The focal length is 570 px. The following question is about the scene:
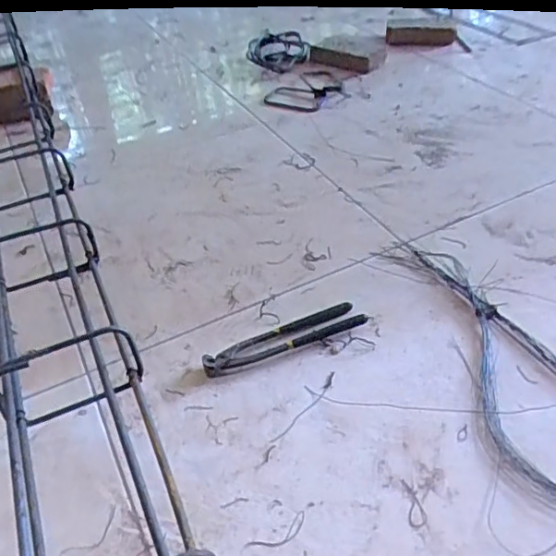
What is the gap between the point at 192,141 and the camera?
107.6 cm

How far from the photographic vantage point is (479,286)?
31.58 inches

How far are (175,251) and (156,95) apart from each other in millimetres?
441

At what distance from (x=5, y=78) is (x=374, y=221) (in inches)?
29.76

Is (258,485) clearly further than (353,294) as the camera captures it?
No

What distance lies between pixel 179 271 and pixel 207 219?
113 millimetres

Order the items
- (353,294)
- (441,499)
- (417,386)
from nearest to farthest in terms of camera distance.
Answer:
(441,499)
(417,386)
(353,294)

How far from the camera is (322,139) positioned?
105.0 centimetres

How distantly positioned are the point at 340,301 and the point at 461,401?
21.1 centimetres

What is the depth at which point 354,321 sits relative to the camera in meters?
0.760

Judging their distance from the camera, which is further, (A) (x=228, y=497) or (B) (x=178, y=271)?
(B) (x=178, y=271)

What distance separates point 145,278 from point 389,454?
0.421 m

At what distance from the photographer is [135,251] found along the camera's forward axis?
87.4 cm

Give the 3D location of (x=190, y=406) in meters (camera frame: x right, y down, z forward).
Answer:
(-0.104, 0.154, 0.683)

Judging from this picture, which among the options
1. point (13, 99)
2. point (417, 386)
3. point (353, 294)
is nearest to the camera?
point (417, 386)

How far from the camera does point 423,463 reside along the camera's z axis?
0.620 metres

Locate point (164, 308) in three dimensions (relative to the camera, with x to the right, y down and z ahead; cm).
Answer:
(-15.7, 4.2, 79.5)

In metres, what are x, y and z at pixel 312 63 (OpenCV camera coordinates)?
(0.069, -0.429, 1.145)

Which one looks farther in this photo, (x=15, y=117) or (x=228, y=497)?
(x=15, y=117)

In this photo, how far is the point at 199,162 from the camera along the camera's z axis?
40.32 inches

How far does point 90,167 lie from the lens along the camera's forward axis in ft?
3.174

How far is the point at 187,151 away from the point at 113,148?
5.13 inches

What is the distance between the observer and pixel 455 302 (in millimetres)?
786
